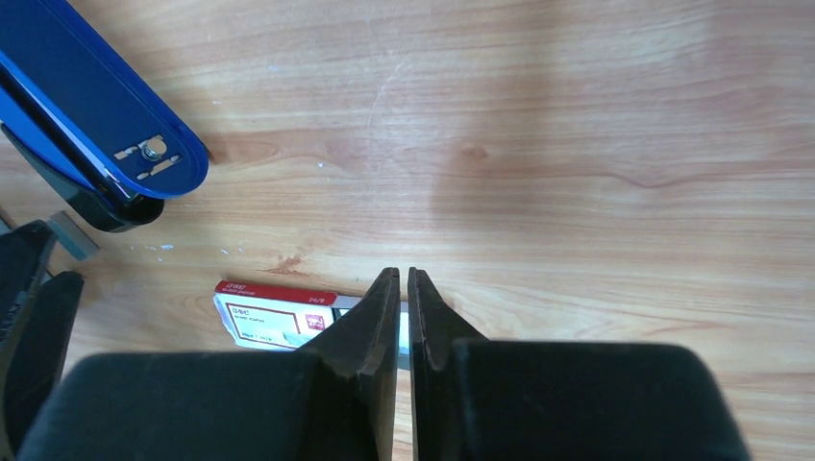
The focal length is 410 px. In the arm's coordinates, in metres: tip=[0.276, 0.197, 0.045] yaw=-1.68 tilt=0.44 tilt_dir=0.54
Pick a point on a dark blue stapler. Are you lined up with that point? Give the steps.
Dark blue stapler: pixel (94, 130)
Where the gripper would land: (411, 232)
Error right in the picture ~ -0.112 m
Error up in the picture ~ 0.048 m
Picture right, in the arm's axes = (cos(yaw), sin(yaw)) = (cos(-1.68), sin(-1.68)) = (-0.109, -0.994)
Picture up, in the arm's axes = (-sin(yaw), cos(yaw)) = (0.994, -0.109)
Move = error right * picture right + error up * picture up = -0.112 * (-0.109, -0.994) + 0.048 * (0.994, -0.109) = (0.060, 0.106) m
Target = tip + move = (0.276, 0.197) + (0.060, 0.106) = (0.336, 0.303) m
Length of the move = sqrt(0.060**2 + 0.106**2) = 0.122 m
Lined up (within 0.02 m)? 0.122 >= 0.02, so no
